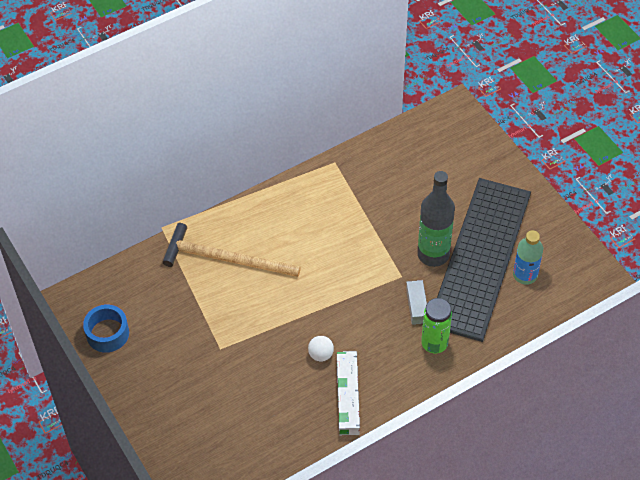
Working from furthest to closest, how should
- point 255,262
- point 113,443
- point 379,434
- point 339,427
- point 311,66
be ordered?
point 311,66
point 255,262
point 339,427
point 113,443
point 379,434

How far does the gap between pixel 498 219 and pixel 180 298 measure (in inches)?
30.33

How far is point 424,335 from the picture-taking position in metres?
3.17

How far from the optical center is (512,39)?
15.700ft

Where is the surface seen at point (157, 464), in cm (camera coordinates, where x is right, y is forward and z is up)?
(-34.7, 306.6, -48.0)

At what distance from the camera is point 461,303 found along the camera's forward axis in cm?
326.3

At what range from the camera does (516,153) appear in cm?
352.3

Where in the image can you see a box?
(348, 393)

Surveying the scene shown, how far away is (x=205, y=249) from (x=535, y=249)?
760 mm

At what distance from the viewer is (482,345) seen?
3.22 meters

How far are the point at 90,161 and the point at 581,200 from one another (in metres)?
1.64

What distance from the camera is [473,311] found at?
3251 mm

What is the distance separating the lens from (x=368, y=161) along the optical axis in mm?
3515

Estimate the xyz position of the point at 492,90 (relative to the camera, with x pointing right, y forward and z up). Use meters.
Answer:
(0.560, 4.663, 0.486)

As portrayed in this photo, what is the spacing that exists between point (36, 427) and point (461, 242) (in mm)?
1389

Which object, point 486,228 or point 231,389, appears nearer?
point 231,389

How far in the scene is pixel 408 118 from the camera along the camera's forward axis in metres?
3.59

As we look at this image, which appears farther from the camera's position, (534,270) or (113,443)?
(534,270)
